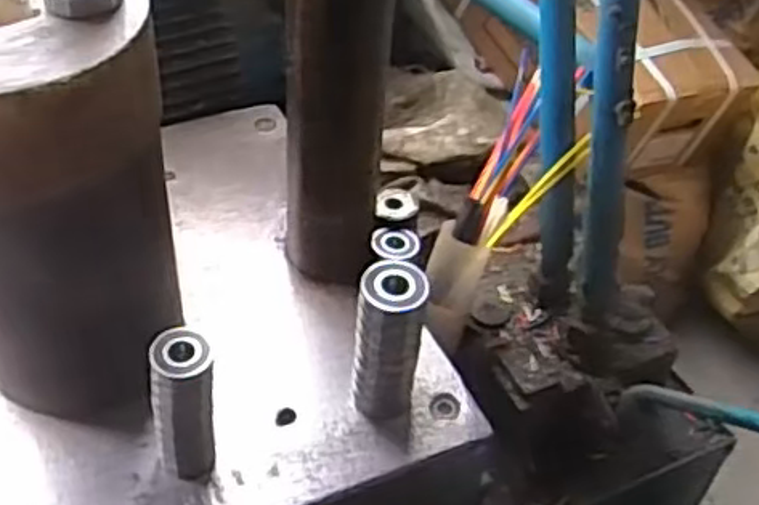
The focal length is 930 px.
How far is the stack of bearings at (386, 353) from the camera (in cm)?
57.3
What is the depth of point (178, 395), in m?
0.520
